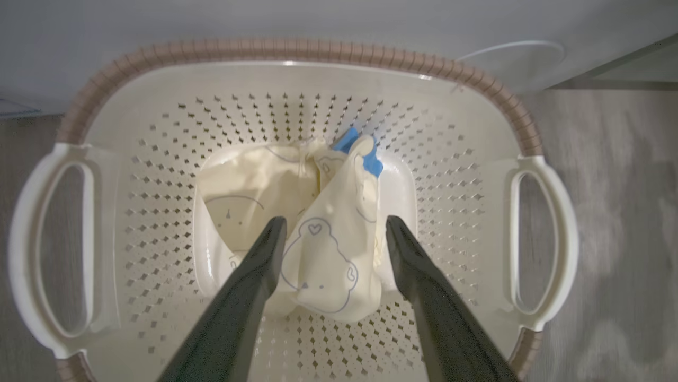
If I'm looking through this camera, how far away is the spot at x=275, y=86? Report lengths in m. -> 0.169 m
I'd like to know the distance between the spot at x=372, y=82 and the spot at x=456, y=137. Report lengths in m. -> 0.068 m
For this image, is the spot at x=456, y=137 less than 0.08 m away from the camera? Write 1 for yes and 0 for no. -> 0
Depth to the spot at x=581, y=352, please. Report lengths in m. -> 0.351 m
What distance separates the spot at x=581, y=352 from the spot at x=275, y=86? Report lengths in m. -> 0.528 m
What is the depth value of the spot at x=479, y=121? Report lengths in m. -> 0.158 m
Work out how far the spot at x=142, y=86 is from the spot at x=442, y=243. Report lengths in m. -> 0.232 m
